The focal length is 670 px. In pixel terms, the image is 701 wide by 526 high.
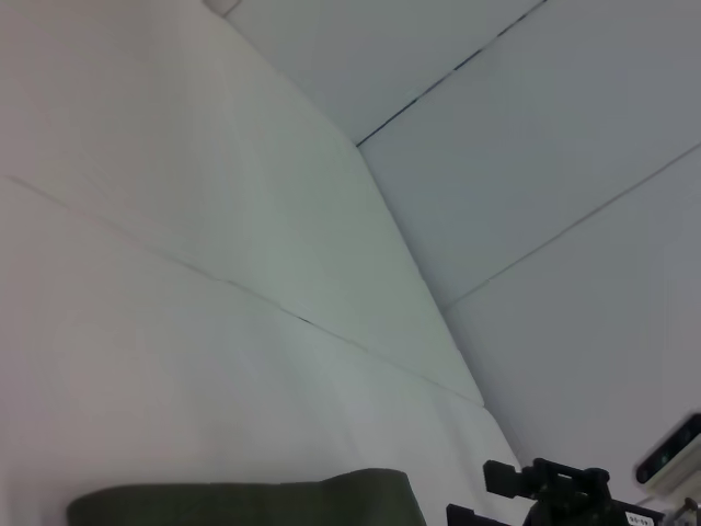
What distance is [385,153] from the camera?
123.4 cm

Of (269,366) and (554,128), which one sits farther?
(554,128)

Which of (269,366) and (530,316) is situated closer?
(269,366)

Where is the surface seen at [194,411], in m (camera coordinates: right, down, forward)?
(-0.090, 0.087, 0.404)

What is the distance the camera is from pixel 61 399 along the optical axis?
326mm

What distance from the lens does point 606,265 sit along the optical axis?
96.5 centimetres

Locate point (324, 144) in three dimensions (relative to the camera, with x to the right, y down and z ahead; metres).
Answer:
(-0.030, -0.200, 1.079)

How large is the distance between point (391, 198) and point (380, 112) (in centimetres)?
16.2

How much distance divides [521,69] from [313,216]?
20.71 inches

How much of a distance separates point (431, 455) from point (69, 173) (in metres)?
0.438

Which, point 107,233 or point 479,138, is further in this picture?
point 479,138

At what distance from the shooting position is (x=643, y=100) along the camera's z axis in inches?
39.64

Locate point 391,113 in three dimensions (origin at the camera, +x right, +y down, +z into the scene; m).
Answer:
(0.088, -0.283, 1.225)

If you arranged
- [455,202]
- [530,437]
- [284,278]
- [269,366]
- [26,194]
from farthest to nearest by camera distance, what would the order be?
[455,202]
[530,437]
[284,278]
[269,366]
[26,194]

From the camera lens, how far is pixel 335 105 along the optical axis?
3.864ft

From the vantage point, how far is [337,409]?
0.566 m

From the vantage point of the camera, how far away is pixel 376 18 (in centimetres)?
106.3

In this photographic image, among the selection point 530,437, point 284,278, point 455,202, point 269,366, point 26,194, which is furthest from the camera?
point 455,202

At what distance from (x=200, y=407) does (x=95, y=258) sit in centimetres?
11.2

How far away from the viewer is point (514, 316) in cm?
101.6

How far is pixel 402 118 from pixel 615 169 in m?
0.394

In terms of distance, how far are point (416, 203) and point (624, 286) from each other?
375 millimetres

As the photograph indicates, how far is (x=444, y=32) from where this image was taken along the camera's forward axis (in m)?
1.120
